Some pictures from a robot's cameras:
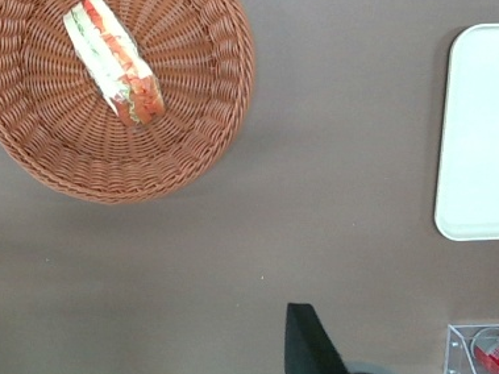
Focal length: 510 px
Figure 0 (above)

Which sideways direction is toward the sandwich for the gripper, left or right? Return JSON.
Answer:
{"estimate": "left"}
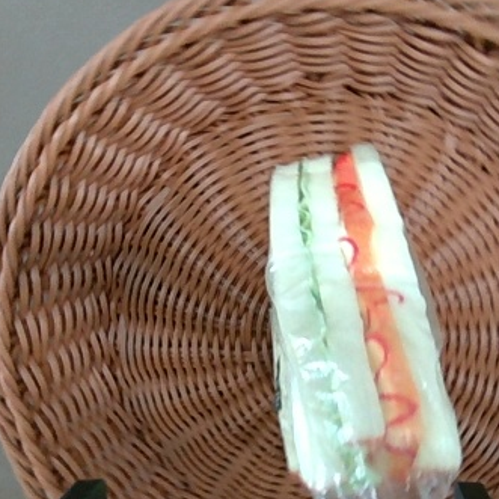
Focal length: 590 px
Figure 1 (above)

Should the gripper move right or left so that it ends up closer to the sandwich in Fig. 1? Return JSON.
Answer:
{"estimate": "right"}
